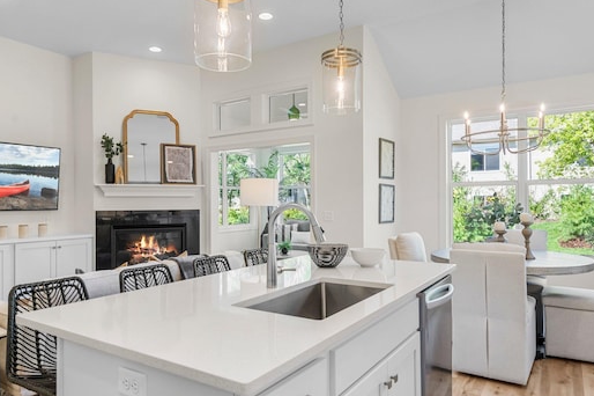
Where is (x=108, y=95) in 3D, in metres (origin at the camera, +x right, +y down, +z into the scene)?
(-2.47, -1.33, 5.78)

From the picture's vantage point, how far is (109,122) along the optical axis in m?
5.78

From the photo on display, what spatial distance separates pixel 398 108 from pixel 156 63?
11.1 feet

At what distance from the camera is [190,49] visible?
18.7ft

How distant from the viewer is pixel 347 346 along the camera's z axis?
1.38m

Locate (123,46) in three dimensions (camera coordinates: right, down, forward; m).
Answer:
(-2.19, -1.89, 5.61)

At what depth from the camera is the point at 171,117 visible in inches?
243

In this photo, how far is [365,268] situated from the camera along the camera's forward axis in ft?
8.23

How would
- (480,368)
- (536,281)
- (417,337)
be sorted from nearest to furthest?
(417,337) < (480,368) < (536,281)

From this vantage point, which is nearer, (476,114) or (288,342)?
(288,342)

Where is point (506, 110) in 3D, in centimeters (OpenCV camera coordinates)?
(256, -106, 552)

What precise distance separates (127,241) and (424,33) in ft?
14.8

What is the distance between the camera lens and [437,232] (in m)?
5.90

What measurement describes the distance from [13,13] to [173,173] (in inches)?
98.6

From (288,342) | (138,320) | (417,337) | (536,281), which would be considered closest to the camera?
(288,342)

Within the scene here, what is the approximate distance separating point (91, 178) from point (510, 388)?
513 cm

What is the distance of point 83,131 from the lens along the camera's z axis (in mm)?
5781

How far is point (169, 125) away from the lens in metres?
6.17

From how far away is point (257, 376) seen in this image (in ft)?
3.08

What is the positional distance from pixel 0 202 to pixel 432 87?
5475 mm

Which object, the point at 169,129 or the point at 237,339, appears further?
the point at 169,129

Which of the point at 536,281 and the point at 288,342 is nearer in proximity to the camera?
the point at 288,342

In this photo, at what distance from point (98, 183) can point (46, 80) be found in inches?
58.1
